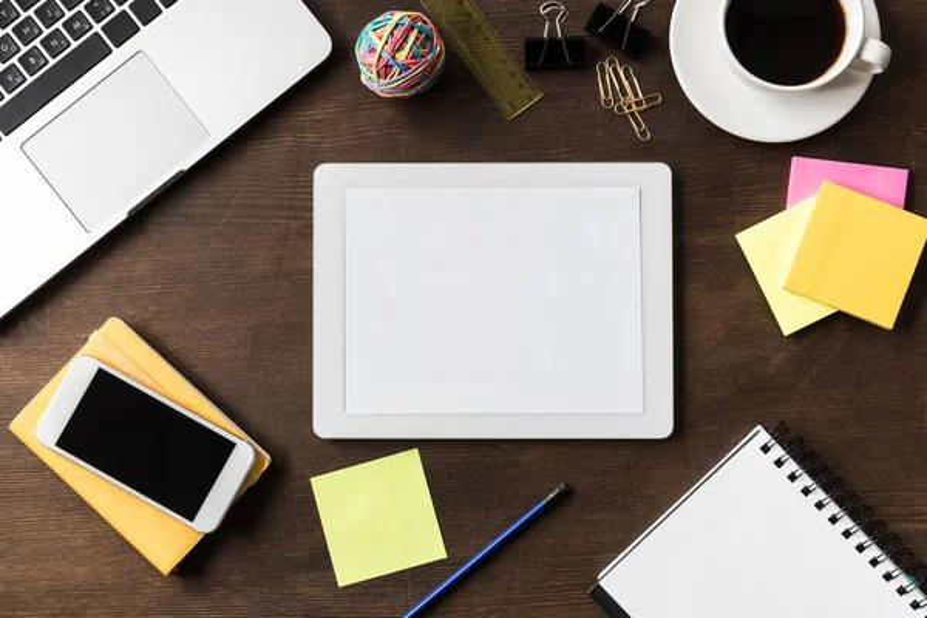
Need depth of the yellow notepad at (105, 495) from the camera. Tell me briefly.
About 0.91 m from the camera.

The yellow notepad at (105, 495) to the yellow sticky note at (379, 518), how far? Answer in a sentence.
That's roughly 0.18 m.

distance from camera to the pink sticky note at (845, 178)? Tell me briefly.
0.90 m.

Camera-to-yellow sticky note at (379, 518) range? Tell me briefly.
Depth: 0.91 m.

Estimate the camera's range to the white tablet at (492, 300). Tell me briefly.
Approximately 0.91 m.

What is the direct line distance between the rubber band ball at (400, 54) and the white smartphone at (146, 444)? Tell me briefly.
Estimated: 0.31 m.

